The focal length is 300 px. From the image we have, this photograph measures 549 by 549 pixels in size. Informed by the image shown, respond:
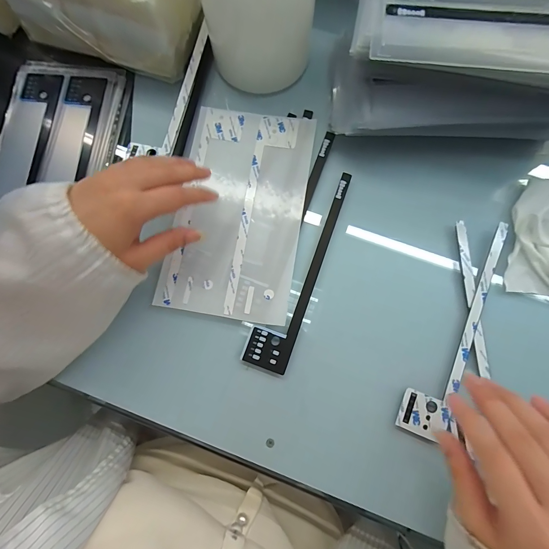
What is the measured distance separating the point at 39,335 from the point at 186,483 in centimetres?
21.4

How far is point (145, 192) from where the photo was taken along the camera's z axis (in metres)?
0.230

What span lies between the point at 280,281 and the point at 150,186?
0.146m

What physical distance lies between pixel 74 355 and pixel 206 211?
0.185 meters

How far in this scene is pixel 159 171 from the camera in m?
0.244

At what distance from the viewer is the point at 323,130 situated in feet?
1.097

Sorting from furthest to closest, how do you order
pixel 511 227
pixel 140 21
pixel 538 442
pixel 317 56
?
1. pixel 317 56
2. pixel 511 227
3. pixel 140 21
4. pixel 538 442

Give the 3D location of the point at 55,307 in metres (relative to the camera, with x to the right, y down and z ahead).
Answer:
(-0.160, 0.024, 0.219)

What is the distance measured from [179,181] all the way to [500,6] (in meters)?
0.296

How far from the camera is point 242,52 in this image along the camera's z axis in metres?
0.312

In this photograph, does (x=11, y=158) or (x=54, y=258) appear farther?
(x=11, y=158)

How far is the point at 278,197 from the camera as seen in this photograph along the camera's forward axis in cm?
32.3

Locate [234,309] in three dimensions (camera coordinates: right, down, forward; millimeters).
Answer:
(-39, 35, 297)

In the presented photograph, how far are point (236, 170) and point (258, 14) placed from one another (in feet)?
0.462

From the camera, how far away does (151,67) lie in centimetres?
32.8

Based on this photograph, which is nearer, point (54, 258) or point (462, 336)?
point (54, 258)

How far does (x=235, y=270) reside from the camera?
30.5 centimetres

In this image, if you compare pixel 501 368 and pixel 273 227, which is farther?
pixel 501 368

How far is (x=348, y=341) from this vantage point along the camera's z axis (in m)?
0.342

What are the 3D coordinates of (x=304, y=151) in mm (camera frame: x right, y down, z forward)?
(33, -137, 331)

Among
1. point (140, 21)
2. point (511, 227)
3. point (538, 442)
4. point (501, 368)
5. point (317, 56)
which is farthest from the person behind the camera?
point (501, 368)

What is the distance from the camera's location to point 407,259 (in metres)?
0.324

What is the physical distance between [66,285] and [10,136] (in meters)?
0.248
